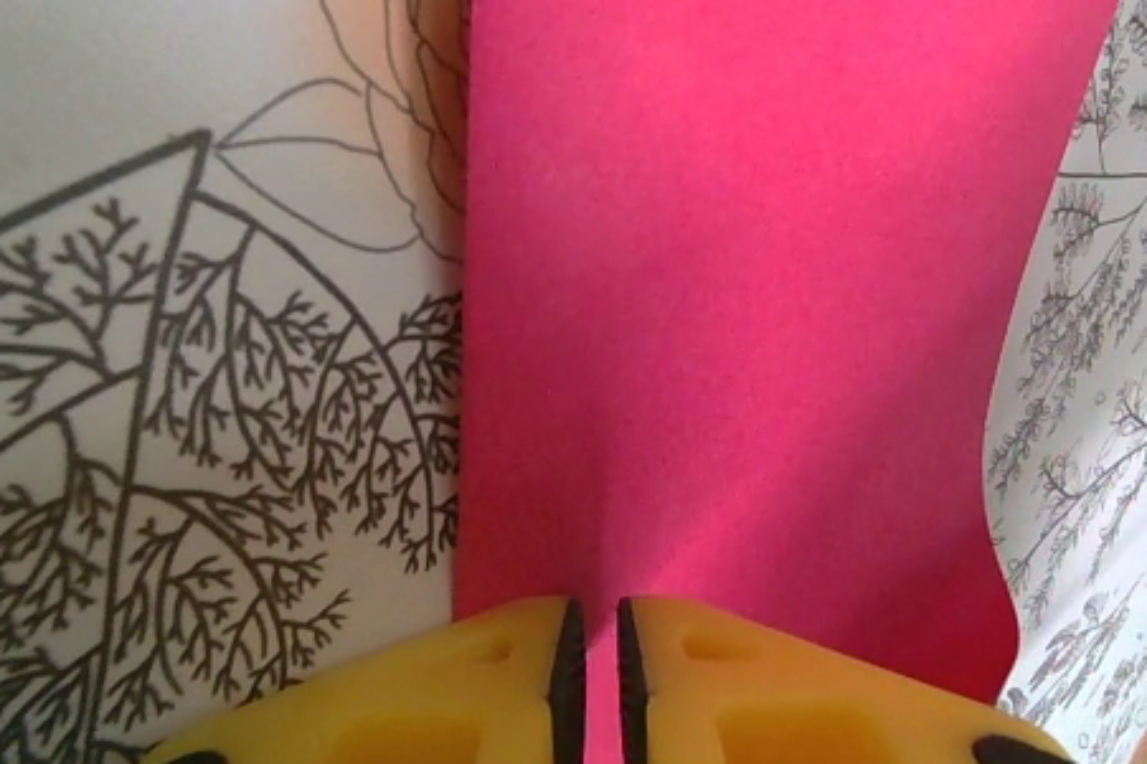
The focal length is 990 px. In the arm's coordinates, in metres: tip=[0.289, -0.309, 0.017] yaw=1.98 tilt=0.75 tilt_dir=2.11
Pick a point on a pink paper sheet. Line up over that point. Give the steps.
Pink paper sheet: at (765, 158)
Going straight down, the gripper lands at: (586, 628)
Error right in the image ≈ 0.020 m
Error up in the image ≈ 0.043 m
Image right, in the arm's axes = (cos(yaw), sin(yaw)) = (cos(1.98), sin(1.98)) = (-0.398, 0.917)
Image up, in the arm's axes = (-sin(yaw), cos(yaw)) = (-0.917, -0.398)
Move = error right × image right + error up × image up = 0.020 × (-0.398, 0.917) + 0.043 × (-0.917, -0.398) = (-0.047, 0.001) m
New position = tip + move = (0.289, -0.309) + (-0.047, 0.001) = (0.242, -0.308) m
Distance to move = √((-0.047)² + 0.001²) = 0.047 m
Lined up to begin with (within 0.02 m)? 0.047 ≥ 0.02, so no
